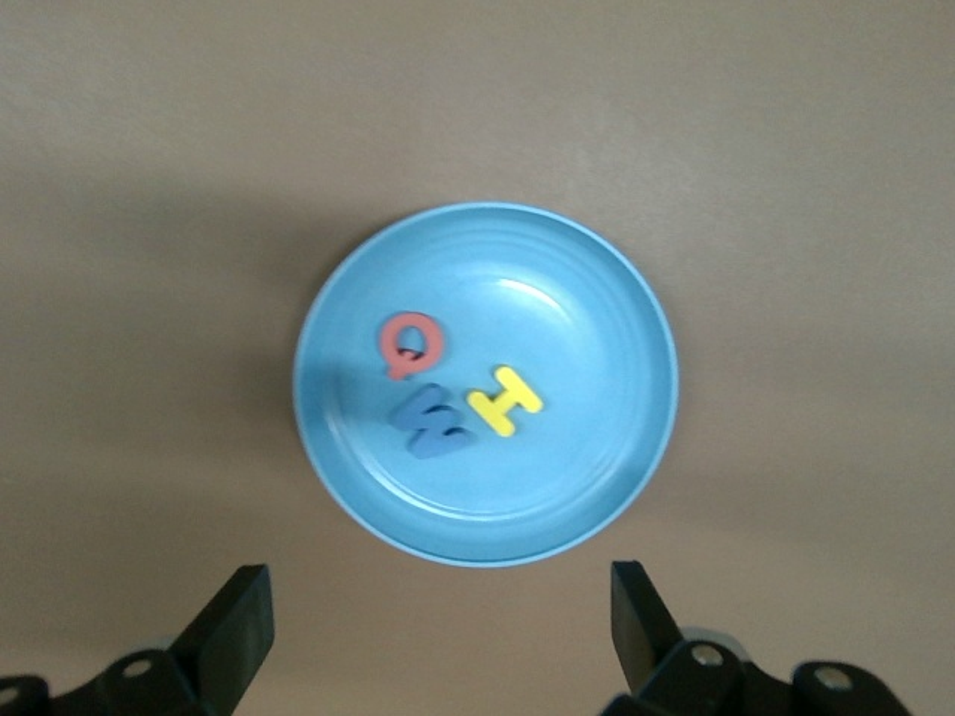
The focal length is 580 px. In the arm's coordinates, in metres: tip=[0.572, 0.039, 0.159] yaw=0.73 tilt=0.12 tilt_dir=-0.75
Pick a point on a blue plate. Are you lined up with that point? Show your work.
Blue plate: at (493, 269)
Where the gripper would land: (455, 401)
Error right in the image ≈ 0.022 m
Error up in the image ≈ 0.072 m
Image right, in the arm's axes = (cos(yaw), sin(yaw)) = (cos(0.73), sin(0.73)) = (0.745, 0.667)
Image up, in the arm's axes = (-sin(yaw), cos(yaw)) = (-0.667, 0.745)
Move = error right × image right + error up × image up = 0.022 × (0.745, 0.667) + 0.072 × (-0.667, 0.745) = (-0.032, 0.068) m
Goal = tip + move = (0.572, 0.039) + (-0.032, 0.068) = (0.540, 0.107) m
Length of the move = √((-0.032)² + 0.068²) = 0.075 m
Lined up (within 0.02 m)? 0.075 ≥ 0.02, so no
